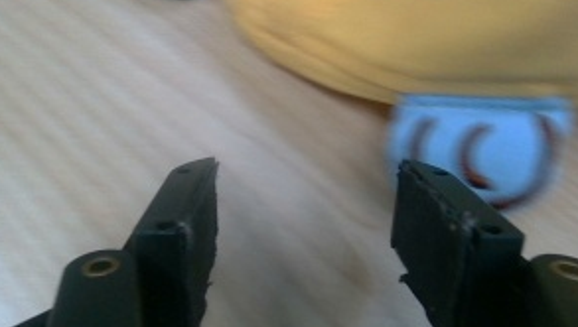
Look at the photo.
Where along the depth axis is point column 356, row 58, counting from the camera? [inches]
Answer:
about 4.9 inches
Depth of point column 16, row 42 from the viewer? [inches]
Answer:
about 5.3 inches
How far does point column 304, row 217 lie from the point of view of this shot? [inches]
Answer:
about 4.8 inches
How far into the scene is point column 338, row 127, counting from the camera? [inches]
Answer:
about 5.4 inches
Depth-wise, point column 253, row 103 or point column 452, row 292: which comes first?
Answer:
point column 452, row 292
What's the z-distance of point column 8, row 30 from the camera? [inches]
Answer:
about 5.3 inches
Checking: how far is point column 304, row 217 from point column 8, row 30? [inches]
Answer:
about 4.5 inches
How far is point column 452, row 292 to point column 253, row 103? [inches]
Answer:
about 3.4 inches
